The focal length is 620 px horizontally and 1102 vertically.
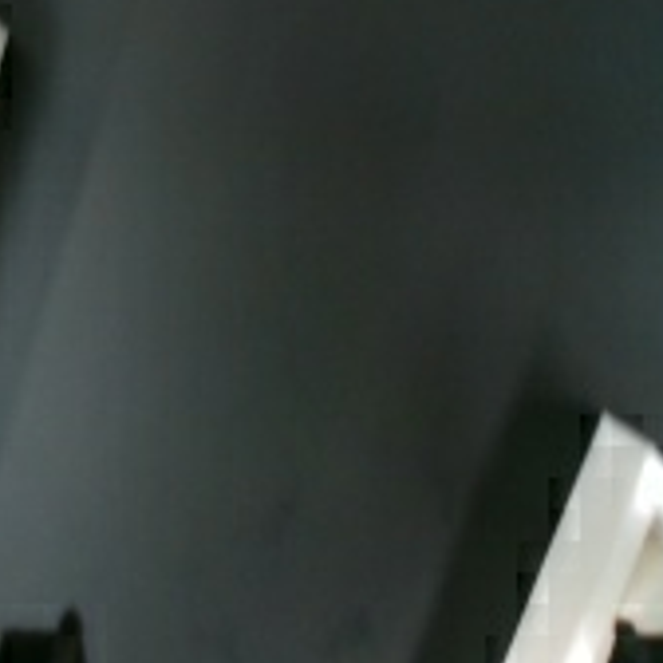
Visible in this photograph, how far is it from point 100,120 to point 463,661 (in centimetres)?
14.7

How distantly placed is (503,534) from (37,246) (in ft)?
0.505

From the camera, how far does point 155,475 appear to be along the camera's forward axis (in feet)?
0.646

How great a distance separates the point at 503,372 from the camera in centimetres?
18.8

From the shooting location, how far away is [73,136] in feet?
0.635

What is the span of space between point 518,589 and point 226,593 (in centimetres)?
9.0

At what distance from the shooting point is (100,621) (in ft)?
0.658

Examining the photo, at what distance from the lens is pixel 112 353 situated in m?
0.196

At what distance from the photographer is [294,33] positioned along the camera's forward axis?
0.188 meters

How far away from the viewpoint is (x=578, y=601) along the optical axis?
16.5 centimetres

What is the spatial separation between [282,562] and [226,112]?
0.265 feet

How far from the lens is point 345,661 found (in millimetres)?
195

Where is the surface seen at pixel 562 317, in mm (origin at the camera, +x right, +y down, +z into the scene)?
(68, -2, 187)

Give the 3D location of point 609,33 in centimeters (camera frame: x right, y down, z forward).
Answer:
(7.9, -4.8, 18.2)

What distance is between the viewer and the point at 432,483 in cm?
19.1

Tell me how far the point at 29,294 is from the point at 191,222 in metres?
0.055

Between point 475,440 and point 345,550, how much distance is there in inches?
1.73

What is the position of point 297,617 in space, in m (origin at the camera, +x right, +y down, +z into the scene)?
(-0.011, 0.051, 0.196)
